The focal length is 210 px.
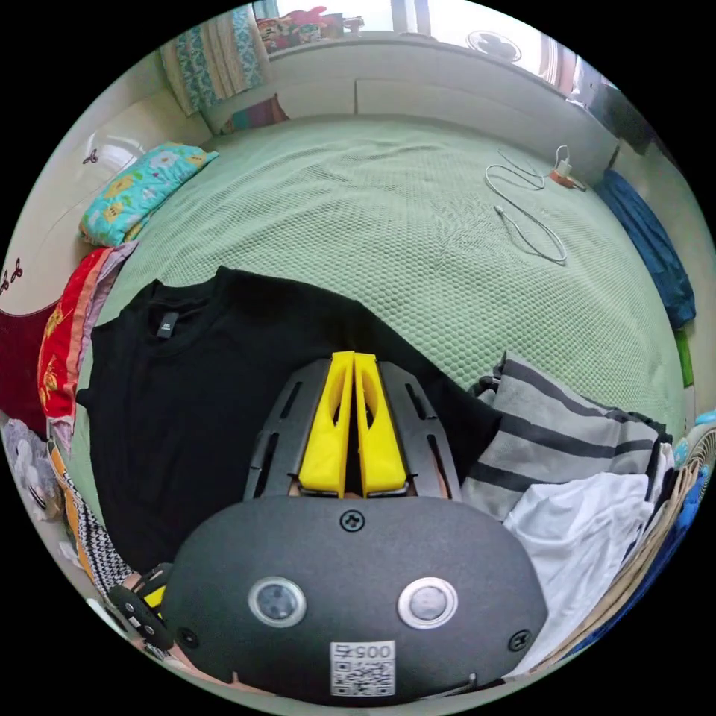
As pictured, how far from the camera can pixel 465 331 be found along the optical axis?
15.7 cm

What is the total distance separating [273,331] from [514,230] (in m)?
0.328

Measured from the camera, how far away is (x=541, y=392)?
9.8 centimetres

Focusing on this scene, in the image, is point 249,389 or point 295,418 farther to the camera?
point 249,389

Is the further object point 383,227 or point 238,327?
point 383,227

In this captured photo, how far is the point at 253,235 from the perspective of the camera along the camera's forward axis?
21.2cm

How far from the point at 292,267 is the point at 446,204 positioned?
8.96 inches

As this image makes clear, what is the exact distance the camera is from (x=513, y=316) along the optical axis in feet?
0.516

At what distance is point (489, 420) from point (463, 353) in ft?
0.207

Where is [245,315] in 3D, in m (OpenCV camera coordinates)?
(-0.103, -0.042, 0.168)

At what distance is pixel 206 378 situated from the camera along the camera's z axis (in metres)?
0.157

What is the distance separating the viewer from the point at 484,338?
0.154 m

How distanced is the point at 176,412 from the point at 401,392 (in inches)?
8.12

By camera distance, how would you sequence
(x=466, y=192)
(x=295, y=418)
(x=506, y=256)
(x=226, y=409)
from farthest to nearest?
(x=466, y=192), (x=506, y=256), (x=226, y=409), (x=295, y=418)

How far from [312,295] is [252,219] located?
0.192 metres

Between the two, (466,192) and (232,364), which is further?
(466,192)

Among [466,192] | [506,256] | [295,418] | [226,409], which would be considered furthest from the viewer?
[466,192]

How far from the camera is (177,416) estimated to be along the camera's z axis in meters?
0.149

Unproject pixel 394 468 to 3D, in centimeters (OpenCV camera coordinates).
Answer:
(1.2, 3.5, 6.2)

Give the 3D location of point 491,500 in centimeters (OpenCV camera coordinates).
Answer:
(7.8, 8.2, 9.2)

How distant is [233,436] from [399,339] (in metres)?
0.152

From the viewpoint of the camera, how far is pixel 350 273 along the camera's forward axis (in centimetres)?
18.3

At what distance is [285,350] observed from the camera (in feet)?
0.517
